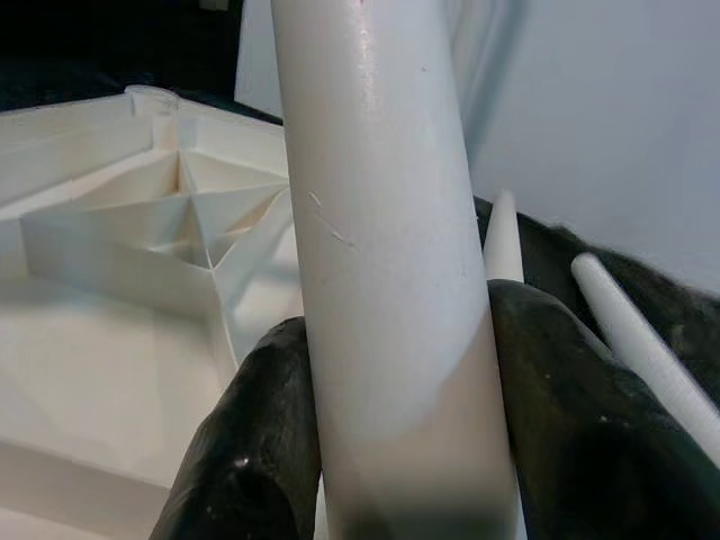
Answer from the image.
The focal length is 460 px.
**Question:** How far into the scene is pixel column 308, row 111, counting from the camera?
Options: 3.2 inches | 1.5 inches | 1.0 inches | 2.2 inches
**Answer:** 3.2 inches

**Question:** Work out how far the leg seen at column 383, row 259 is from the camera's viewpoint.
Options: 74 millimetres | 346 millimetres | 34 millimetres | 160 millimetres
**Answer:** 74 millimetres

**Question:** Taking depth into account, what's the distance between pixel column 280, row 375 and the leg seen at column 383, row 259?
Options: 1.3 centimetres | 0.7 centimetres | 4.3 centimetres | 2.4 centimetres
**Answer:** 2.4 centimetres

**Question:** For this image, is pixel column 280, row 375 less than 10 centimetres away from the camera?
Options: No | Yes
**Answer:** Yes

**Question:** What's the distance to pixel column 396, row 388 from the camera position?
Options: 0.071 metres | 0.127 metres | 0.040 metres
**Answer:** 0.071 metres

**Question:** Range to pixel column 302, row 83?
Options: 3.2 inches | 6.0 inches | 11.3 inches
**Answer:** 3.2 inches

